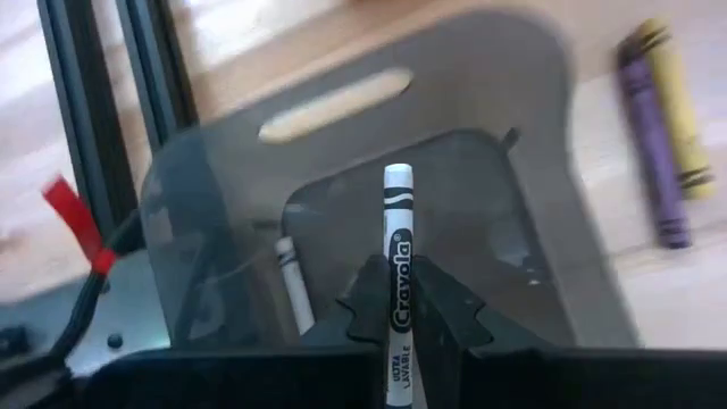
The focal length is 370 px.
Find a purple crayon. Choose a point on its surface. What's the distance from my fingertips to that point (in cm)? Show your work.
Where the fingertips would meet: pixel (400, 272), depth: about 11.0 cm
Purple crayon: pixel (637, 83), depth: about 15.7 cm
Ahead = object depth - fingertip depth = 15.7 - 11.0 = 4.7 cm
Right of the fingertips: about 10.7 cm
Down from the fingertips: about -7.3 cm
Straight-line distance = sqrt(ahead^2 + right^2 + down^2) = sqrt(4.7^2 + 10.7^2 + (-7.3)^2) = 13.8 cm
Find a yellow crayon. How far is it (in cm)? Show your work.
Location: (695, 175)
Opposite edges: (663, 112), (691, 104)
Apparent span = sqrt((691 - 663)^2 + (112 - 104)^2) = 29 px
Physical span: about 1.2 cm
Distance from the camera = focal length * physical span / apparent span = 370 * 1.2 / 29 = 15.3 cm
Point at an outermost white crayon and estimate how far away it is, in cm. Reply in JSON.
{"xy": [284, 245], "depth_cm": 19.1}
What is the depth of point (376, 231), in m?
0.18
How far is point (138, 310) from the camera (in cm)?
19.0
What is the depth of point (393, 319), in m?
0.09
